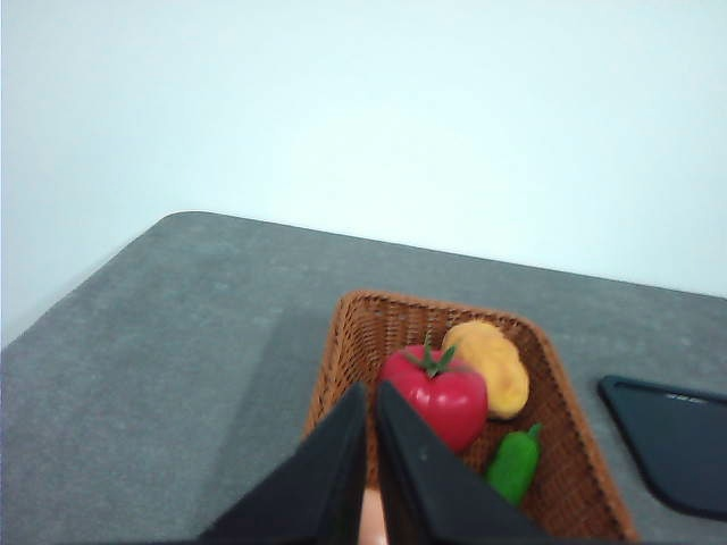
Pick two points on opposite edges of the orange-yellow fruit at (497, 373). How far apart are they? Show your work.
Physical size ≈ 8.8 cm
Edge pixels: (462, 322), (521, 408)
Size in pixels = √((521 - 462)² + (408 - 322)²) = 104 px
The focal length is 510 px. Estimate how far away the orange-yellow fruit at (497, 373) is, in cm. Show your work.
Depth = focal length · physical size / size in pixels = 510 · 8.8 / 104 = 43.2 cm
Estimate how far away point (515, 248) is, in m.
0.80
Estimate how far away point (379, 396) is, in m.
0.11
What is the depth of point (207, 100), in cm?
69.8
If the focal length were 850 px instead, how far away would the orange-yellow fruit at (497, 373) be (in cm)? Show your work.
Depth = focal length · physical size / size in pixels = 850 · 8.8 / 104 = 71.9 cm
